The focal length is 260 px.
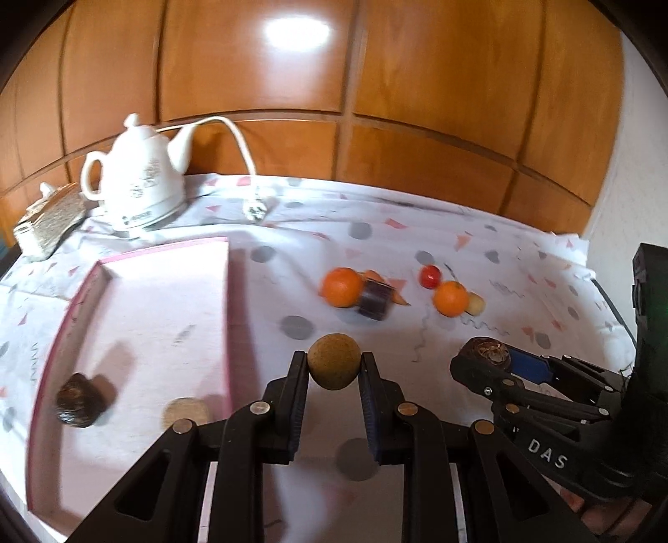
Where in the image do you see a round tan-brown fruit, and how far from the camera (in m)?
(334,361), 0.109 m

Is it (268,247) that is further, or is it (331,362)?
(268,247)

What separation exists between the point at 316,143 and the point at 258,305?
336mm

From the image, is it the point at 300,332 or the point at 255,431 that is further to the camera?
the point at 300,332

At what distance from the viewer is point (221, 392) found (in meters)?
0.163

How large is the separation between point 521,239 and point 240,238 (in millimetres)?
562

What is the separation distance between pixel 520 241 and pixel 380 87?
422 mm

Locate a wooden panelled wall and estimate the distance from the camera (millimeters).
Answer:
(376, 105), 359 millimeters

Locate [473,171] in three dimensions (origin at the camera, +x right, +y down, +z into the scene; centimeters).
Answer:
(29.0, -24.6, 42.7)

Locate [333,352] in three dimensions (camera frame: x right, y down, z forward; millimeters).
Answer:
(1, 27, 110)

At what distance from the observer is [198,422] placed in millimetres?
123

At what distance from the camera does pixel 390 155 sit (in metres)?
0.423

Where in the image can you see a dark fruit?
(79, 401)

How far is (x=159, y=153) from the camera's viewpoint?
0.923ft

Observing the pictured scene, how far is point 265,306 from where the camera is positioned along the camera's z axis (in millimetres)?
233

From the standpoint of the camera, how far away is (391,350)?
0.217 metres

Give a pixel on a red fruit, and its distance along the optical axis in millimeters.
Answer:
(431,276), 284 millimeters

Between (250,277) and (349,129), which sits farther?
(349,129)

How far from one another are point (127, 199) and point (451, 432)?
0.441 m

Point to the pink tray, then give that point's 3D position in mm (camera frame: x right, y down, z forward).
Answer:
(160, 313), at (-165, 22, 208)

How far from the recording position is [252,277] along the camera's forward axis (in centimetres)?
26.0

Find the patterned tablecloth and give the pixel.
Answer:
[480, 234]

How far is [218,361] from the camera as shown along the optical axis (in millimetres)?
182
